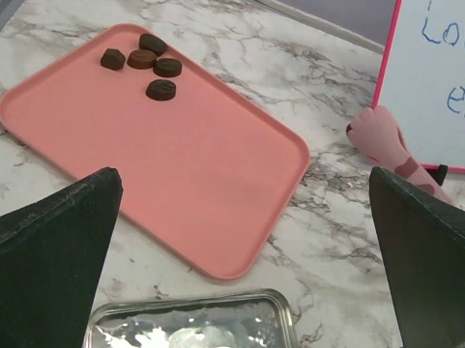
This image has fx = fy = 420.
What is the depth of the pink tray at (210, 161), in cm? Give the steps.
True size ≈ 31.1 cm
Opposite edges: (54, 62), (275, 222)
Apparent size = √((275 − 54)² + (222 − 62)²) = 273 px
Distance = focal length × true size / apparent size = 420 × 31.1 / 273 = 47.8 cm
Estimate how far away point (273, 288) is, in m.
0.423
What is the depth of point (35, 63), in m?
0.475
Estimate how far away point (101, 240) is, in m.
0.131
